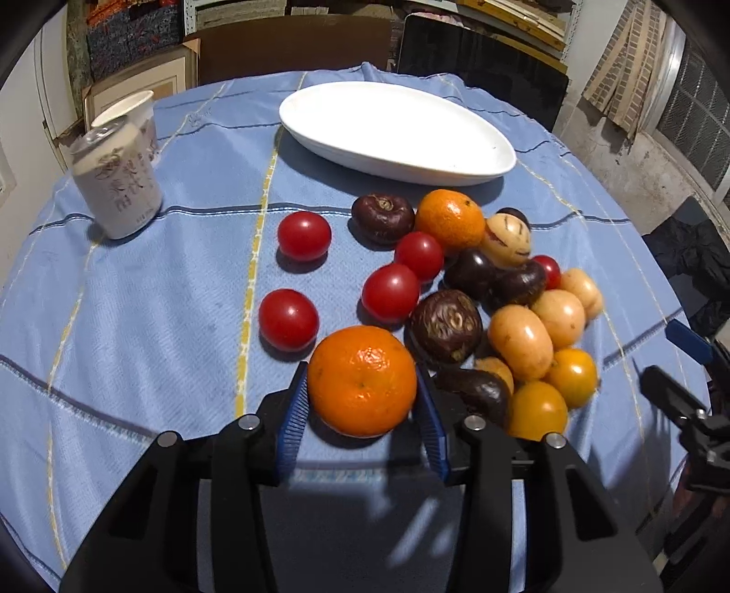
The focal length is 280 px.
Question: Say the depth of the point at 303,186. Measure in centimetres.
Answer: about 20.7 centimetres

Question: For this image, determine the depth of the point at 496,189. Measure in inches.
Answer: about 9.8 inches

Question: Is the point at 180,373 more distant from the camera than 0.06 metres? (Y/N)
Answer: Y

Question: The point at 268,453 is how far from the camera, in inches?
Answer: about 2.6 inches

